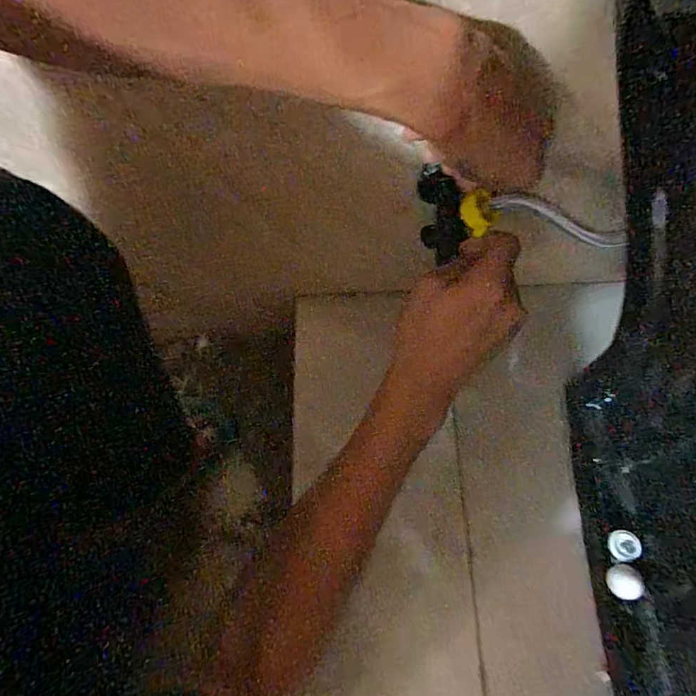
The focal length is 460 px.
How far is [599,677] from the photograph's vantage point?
0.389 metres

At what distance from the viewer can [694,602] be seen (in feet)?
1.227

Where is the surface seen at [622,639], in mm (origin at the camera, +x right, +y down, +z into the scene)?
(242, 257, 394)

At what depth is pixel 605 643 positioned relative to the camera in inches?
15.73

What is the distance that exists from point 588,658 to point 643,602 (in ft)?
0.227

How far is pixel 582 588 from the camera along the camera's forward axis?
16.63 inches

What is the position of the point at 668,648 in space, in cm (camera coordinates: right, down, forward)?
(26.9, 25.3, 37.4)

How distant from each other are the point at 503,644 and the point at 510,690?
0.114 feet

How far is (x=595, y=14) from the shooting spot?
26.6 centimetres

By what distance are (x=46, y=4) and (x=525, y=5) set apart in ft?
0.781

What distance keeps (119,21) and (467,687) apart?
1.714 feet

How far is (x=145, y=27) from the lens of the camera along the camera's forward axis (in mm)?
188

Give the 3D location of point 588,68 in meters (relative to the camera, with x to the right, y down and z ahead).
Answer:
(0.154, -0.177, 0.292)

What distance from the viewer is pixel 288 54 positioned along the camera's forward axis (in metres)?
0.203

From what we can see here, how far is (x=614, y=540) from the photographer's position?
0.400 meters

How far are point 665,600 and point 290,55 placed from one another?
490mm

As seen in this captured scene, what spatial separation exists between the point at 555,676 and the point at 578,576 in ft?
0.284

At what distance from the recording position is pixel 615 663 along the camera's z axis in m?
0.392
